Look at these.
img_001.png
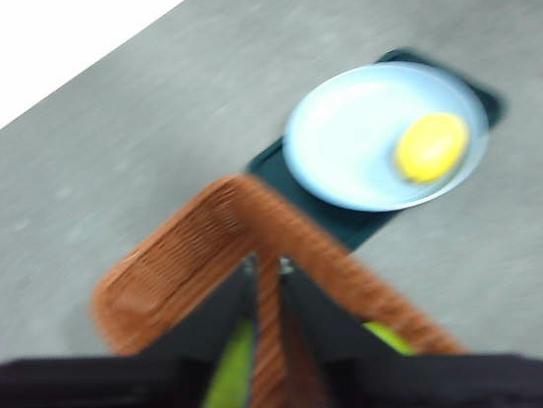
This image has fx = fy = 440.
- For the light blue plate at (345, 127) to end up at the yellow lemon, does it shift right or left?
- right
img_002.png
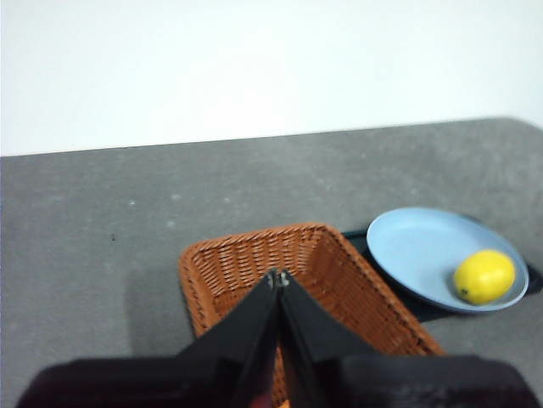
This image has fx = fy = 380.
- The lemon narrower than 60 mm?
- no
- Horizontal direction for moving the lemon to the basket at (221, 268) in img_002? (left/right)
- left
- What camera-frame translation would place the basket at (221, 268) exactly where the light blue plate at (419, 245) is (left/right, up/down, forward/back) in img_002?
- 268 mm right; 13 mm up; 118 mm forward
